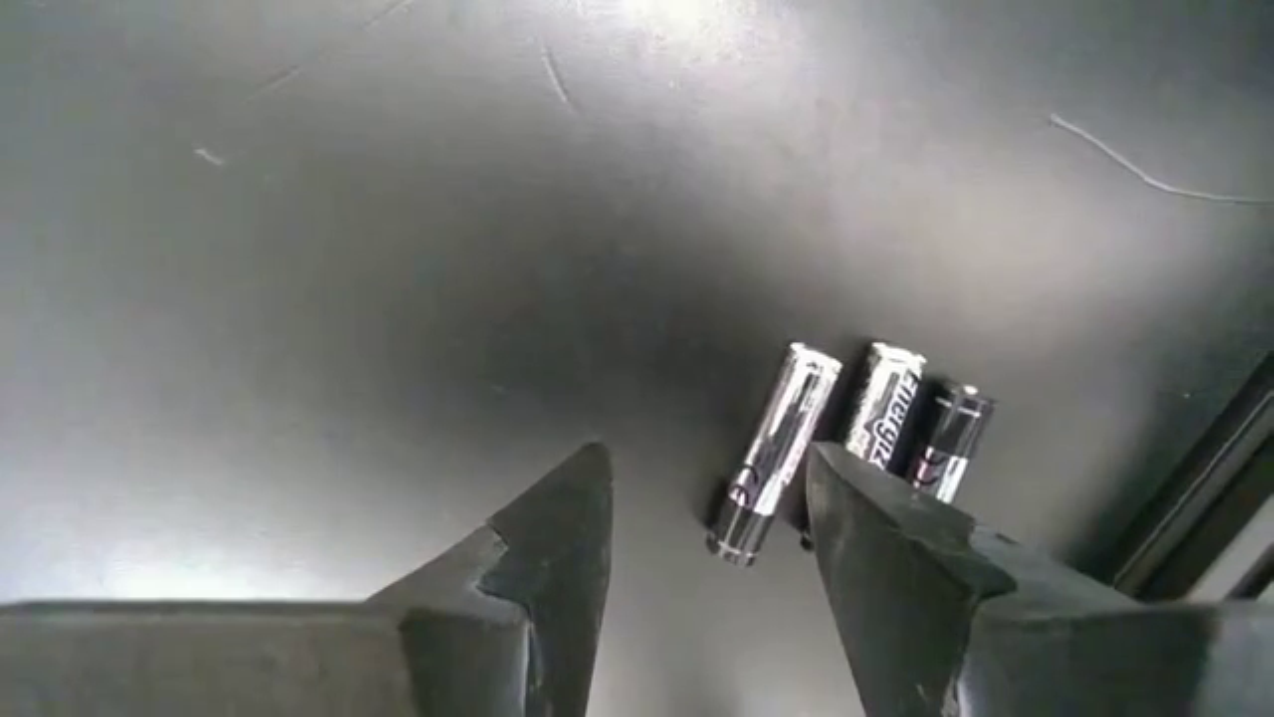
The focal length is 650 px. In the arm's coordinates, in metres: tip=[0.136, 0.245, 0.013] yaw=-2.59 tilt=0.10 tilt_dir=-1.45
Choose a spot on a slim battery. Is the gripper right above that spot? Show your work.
Slim battery: pixel (811, 369)
Spot straight below the gripper: (692, 421)
Gap right in the picture ≈ 0.023 m
Gap up in the picture ≈ 0.011 m
Picture right, in the arm's axes = (cos(yaw), sin(yaw)) = (cos(-2.59), sin(-2.59)) = (-0.852, -0.524)
Picture up, in the arm's axes = (-sin(yaw), cos(yaw)) = (0.524, -0.852)
Move = gap right × picture right + gap up × picture up = 0.023 × (-0.852, -0.524) + 0.011 × (0.524, -0.852) = (-0.014, -0.021) m
Target = tip + move = (0.136, 0.245) + (-0.014, -0.021) = (0.122, 0.224) m
Length of the move = √((-0.014)² + (-0.021)²) = 0.025 m
Lined up (within 0.02 m)? 0.025 ≥ 0.02, so no
